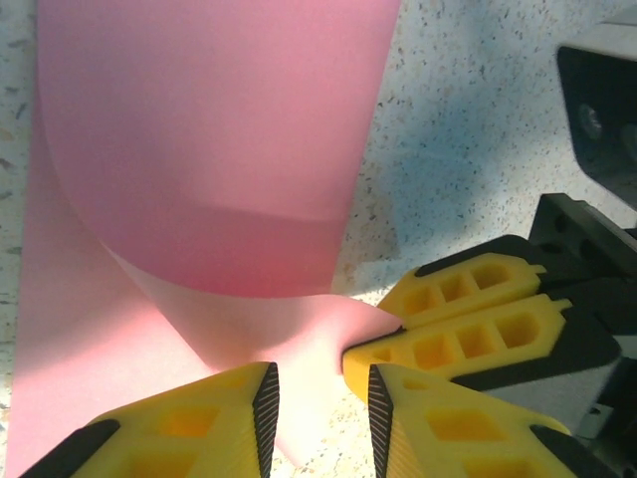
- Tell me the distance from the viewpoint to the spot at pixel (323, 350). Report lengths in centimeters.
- About 12.4 cm.
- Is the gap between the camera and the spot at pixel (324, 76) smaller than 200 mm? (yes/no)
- Yes.
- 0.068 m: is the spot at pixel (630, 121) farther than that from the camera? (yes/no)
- Yes.
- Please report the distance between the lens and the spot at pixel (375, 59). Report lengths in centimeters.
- About 13.3 cm.
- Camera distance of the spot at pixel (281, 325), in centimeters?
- About 11.6 cm.
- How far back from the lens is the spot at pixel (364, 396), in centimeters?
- About 12.3 cm.
